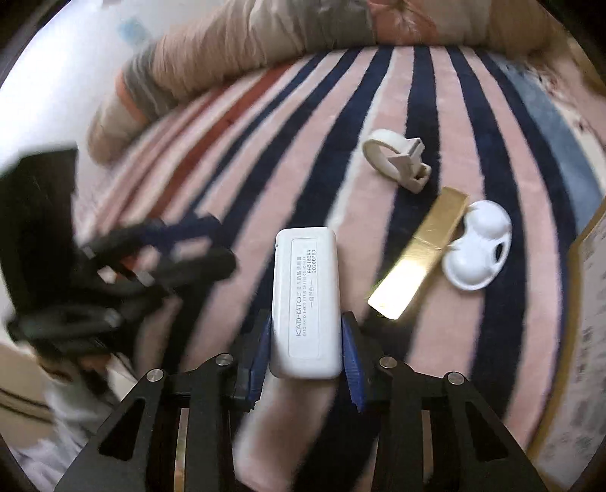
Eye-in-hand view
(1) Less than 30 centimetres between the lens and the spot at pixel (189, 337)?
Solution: Yes
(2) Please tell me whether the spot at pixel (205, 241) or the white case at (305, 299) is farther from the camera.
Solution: The spot at pixel (205, 241)
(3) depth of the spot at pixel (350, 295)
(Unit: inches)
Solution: 5.0 inches
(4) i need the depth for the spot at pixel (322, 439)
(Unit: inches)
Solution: 3.7 inches
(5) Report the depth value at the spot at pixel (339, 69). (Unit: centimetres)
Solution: 28.6 centimetres
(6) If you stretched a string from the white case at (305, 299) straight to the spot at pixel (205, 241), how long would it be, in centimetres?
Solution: 12.2 centimetres
